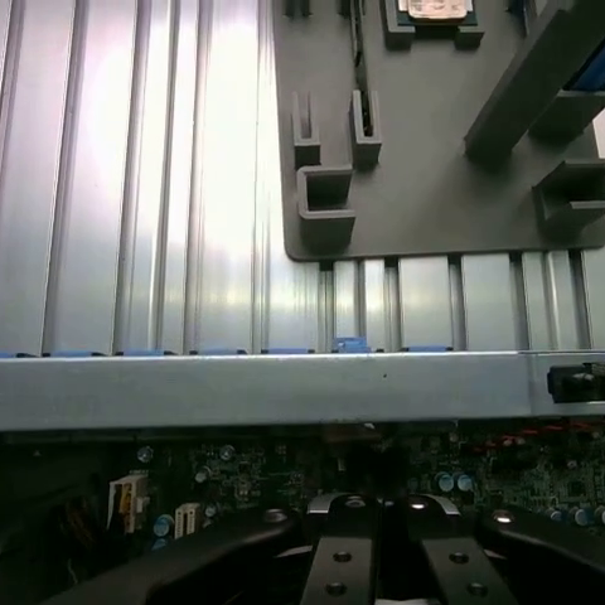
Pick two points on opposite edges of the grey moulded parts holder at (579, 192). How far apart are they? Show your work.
Real span: about 3.9 cm
Opposite edges: (556, 168), (594, 219)
Apparent span = sqrt((594 - 556)^2 + (219 - 168)^2) = 64 px
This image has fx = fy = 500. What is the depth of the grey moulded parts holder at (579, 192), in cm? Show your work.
Depth = focal length * real span / apparent span = 500 * 3.9 / 64 = 30.5 cm
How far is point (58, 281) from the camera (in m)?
0.292
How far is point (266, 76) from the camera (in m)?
0.334
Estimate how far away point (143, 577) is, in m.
0.079
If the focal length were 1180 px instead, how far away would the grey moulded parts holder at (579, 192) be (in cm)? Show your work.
Depth = focal length * real span / apparent span = 1180 * 3.9 / 64 = 71.9 cm
